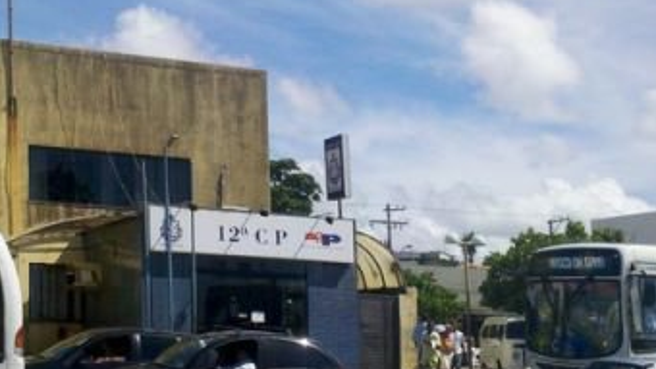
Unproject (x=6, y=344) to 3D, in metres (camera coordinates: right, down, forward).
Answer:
(-4.33, 2.17, 15.80)

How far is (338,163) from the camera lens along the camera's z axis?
34.9 metres

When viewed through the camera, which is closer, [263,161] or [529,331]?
[529,331]

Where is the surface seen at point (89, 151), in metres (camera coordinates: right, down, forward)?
(-6.71, -0.93, 33.28)

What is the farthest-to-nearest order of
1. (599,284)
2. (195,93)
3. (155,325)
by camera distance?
1. (195,93)
2. (155,325)
3. (599,284)

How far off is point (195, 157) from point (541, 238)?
39.2 m

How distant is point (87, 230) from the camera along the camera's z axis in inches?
1222

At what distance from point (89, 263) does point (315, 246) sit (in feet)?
19.4

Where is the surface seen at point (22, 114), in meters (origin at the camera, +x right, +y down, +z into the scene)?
(-8.37, -1.91, 32.19)

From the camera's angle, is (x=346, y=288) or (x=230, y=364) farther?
(x=346, y=288)

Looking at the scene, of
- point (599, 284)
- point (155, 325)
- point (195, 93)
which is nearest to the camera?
point (599, 284)

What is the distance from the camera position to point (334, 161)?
115 ft

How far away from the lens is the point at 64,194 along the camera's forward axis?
3295cm

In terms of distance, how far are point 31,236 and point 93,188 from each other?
12.0 ft

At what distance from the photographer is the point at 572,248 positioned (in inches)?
884

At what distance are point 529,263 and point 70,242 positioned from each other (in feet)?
42.3

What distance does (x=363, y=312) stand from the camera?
1256 inches

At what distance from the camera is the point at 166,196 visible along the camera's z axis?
98.5 feet

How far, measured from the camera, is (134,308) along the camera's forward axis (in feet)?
93.1

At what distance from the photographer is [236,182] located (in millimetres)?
35686

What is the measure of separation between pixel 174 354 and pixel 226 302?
1169 cm

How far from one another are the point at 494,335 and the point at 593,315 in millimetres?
16253
